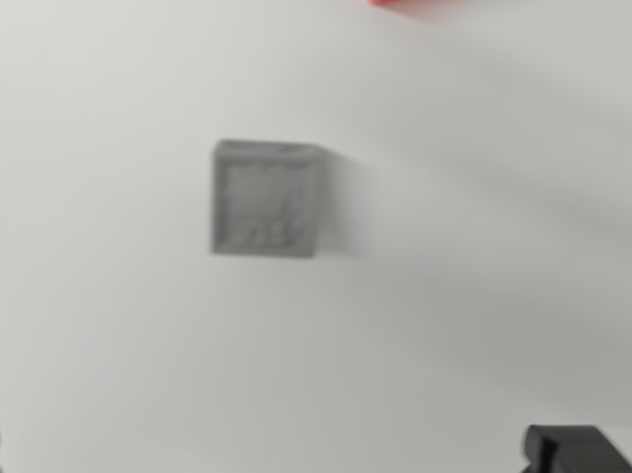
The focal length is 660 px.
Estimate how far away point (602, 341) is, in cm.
40.2
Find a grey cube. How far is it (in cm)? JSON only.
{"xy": [268, 182], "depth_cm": 32.7}
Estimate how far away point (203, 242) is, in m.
0.386
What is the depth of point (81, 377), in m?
0.410
